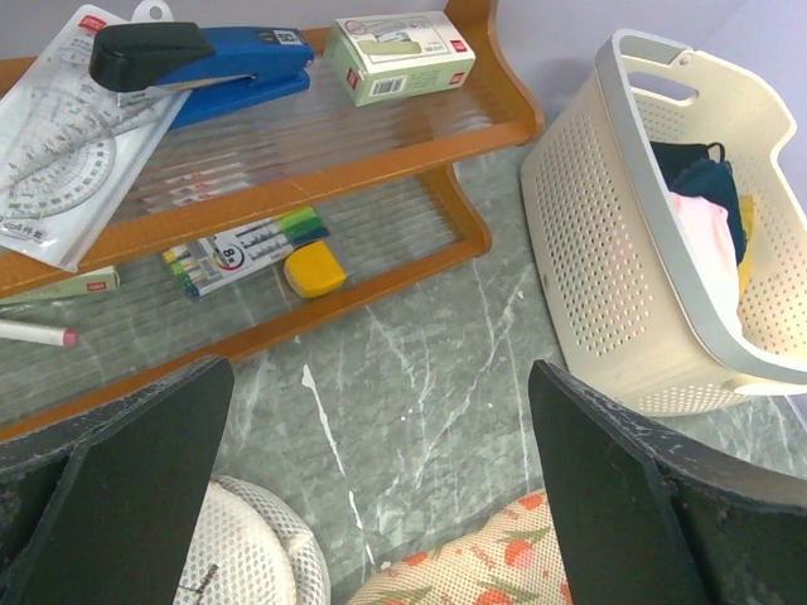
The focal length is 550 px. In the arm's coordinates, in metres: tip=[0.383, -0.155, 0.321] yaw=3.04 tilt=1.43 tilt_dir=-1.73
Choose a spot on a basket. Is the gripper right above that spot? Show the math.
Basket: at (652, 347)
Where the gripper would land: (255, 509)
Gap right in the picture ≈ 0.310 m
Gap up in the picture ≈ 0.147 m
Picture right, in the arm's axes = (cos(yaw), sin(yaw)) = (cos(3.04), sin(3.04)) = (-0.995, 0.101)
Picture up, in the arm's axes = (-sin(yaw), cos(yaw)) = (-0.101, -0.995)
Move = gap right × picture right + gap up × picture up = 0.310 × (-0.995, 0.101) + 0.147 × (-0.101, -0.995) = (-0.323, -0.115) m
Target = tip + move = (0.383, -0.155) + (-0.323, -0.115) = (0.060, -0.270) m
Distance to move = √((-0.323)² + (-0.115)²) = 0.343 m
Lined up (within 0.02 m)? 0.343 ≥ 0.02, so no
